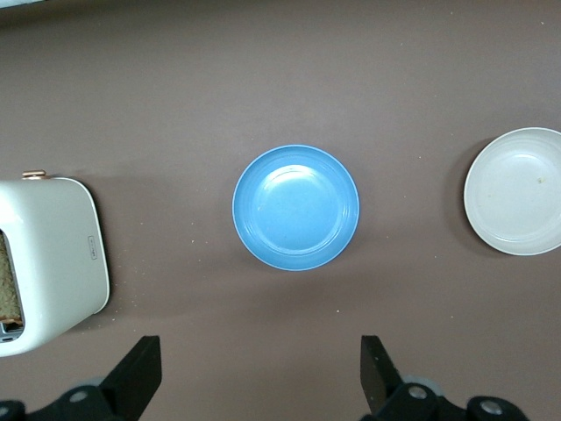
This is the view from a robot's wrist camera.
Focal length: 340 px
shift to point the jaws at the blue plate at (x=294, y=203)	right by 0.028 m / up by 0.045 m
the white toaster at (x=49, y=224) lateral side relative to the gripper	left
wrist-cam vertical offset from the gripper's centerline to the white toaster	up by 0.024 m
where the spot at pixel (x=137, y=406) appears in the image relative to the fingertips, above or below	below
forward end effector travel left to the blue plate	0.390 m
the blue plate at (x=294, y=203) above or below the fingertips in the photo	above
